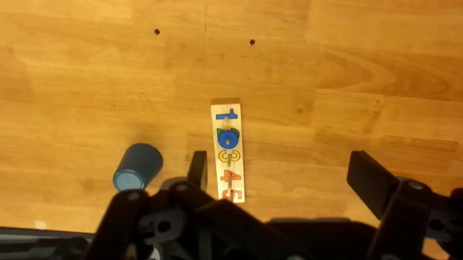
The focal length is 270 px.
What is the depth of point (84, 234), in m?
0.613
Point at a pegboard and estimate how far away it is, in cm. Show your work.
Location: (234, 166)
Opposite edges: (215, 152), (242, 151)
Span in pixels = sqrt((242 - 215)^2 + (152 - 151)^2) = 27 px
True span: about 5.5 cm
Distance = focal length * true span / span in pixels = 270 * 5.5 / 27 = 55.0 cm
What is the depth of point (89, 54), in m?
0.462
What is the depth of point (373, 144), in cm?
51.5
